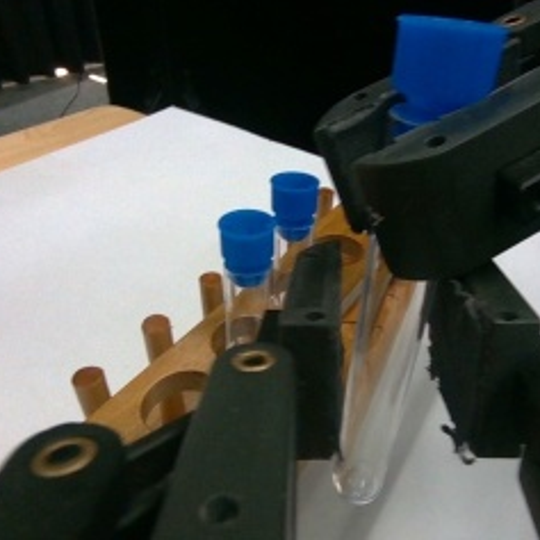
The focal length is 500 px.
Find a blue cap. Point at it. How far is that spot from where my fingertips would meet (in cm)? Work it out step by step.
Where the fingertips would meet: at (384, 300), depth ≈ 11.4 cm
Blue cap: at (450, 62), depth ≈ 7.5 cm
Ahead = object depth - fingertip depth = 7.5 - 11.4 = -3.9 cm
Right of the fingertips ≈ 0.7 cm
Down from the fingertips ≈ -3.8 cm
Distance = sqrt(ahead^2 + right^2 + down^2) = sqrt((-3.9)^2 + 0.7^2 + (-3.8)^2) = 5.5 cm
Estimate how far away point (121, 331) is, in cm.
27.0
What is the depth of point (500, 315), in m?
0.071
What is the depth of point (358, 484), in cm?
10.5
